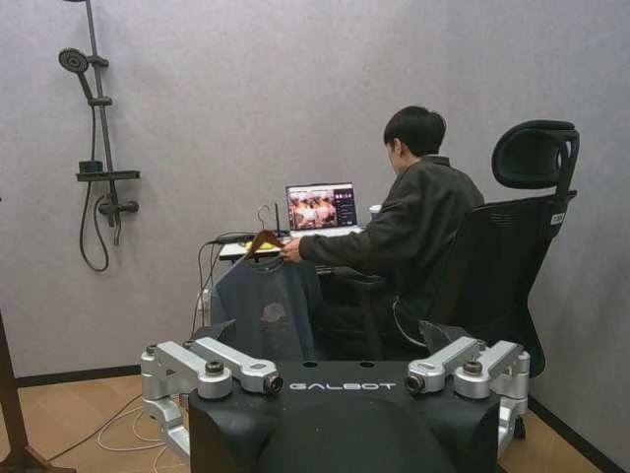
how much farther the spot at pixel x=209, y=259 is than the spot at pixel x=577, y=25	86 centimetres
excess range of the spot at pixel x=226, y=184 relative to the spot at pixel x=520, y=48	54 centimetres
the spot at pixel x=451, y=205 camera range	112 centimetres
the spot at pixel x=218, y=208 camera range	208 centimetres
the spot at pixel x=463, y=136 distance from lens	201 centimetres
